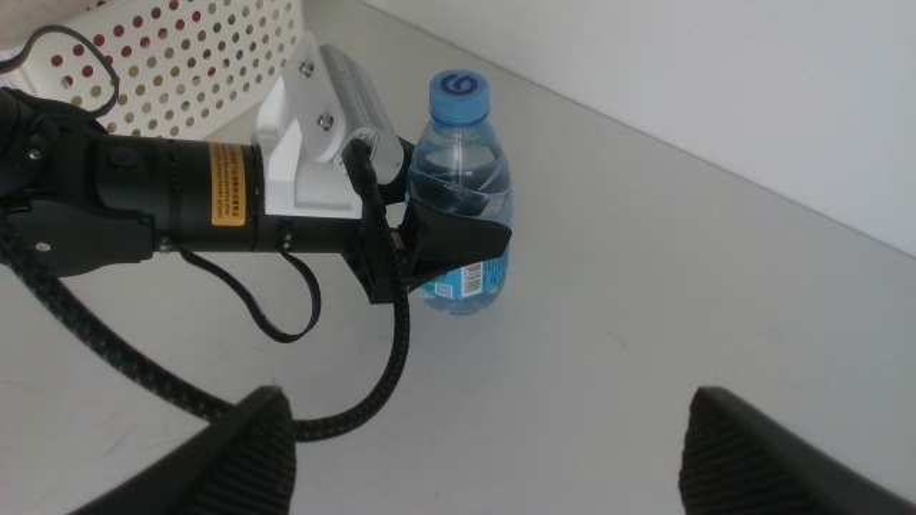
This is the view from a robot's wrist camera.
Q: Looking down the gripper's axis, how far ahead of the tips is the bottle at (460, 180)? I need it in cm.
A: about 24.3 centimetres
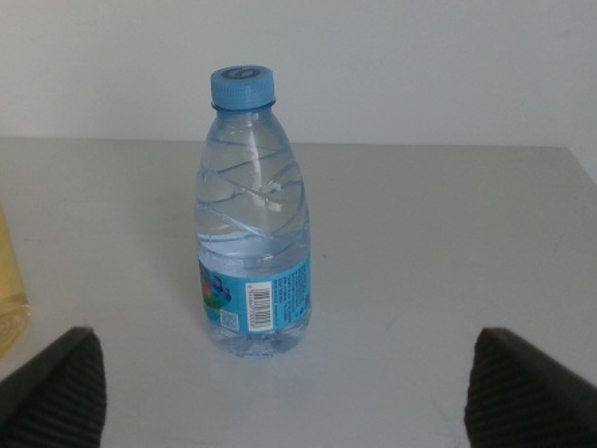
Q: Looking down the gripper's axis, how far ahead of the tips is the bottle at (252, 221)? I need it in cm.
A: about 19.5 centimetres
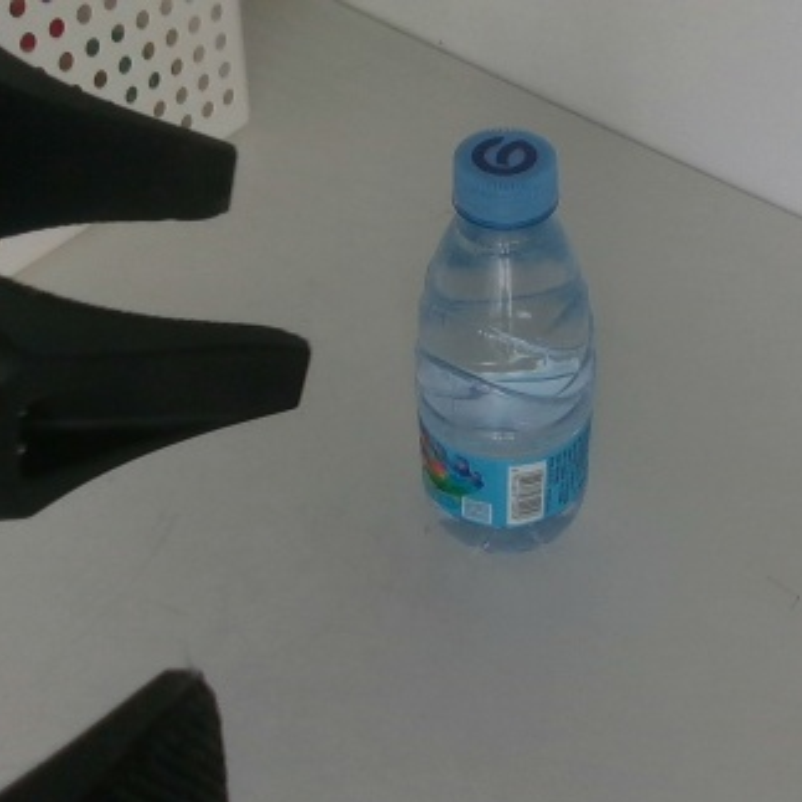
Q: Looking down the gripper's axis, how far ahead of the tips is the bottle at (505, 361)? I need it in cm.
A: about 25.1 centimetres
